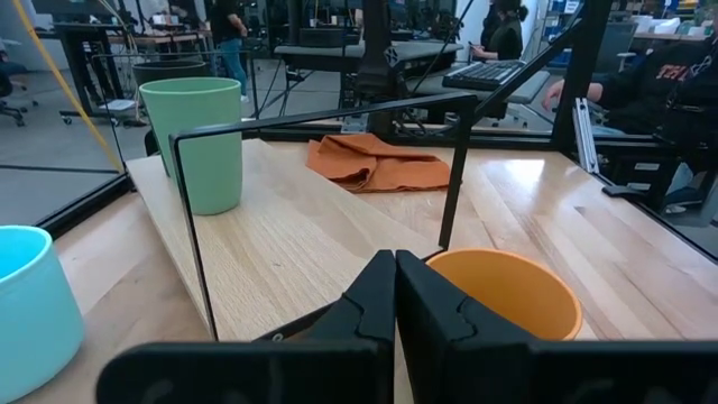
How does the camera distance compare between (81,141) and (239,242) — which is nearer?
(239,242)

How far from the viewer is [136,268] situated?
0.366 m

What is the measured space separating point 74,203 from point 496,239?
515mm

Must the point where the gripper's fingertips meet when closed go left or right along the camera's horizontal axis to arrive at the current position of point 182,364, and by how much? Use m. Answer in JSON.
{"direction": "left", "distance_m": 0.028}

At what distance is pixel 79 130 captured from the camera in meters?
3.821

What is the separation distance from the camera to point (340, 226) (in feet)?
1.157

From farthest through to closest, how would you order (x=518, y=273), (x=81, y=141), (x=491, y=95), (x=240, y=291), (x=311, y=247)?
(x=81, y=141) → (x=491, y=95) → (x=311, y=247) → (x=240, y=291) → (x=518, y=273)

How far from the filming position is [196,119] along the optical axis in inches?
12.49

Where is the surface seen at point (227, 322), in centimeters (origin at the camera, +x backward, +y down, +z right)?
(-23.8, 7.7, -8.9)

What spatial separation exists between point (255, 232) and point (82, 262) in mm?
196

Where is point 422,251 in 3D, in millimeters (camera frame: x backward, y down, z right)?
(-317, 40, 53)

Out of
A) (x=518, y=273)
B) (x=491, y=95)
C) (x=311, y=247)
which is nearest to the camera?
(x=518, y=273)

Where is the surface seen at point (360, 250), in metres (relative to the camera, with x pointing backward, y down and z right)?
(-0.314, 0.039, -0.001)

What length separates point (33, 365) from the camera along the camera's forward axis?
9.09 inches

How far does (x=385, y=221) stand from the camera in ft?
1.180

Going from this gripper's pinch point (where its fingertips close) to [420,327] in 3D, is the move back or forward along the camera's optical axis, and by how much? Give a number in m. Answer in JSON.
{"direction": "back", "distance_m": 0.033}

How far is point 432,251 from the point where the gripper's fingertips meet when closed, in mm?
218

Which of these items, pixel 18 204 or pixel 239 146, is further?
pixel 18 204

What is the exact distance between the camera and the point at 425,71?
1.147m

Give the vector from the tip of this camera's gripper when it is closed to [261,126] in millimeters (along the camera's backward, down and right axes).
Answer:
(-71, -59, -60)

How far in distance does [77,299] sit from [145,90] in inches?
7.71

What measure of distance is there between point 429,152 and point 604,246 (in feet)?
1.234

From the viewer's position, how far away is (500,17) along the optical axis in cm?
296.1

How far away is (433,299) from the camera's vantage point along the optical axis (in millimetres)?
73

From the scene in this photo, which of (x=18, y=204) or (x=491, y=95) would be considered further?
(x=18, y=204)

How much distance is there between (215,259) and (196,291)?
1.46 inches

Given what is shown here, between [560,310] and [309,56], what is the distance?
118.2cm
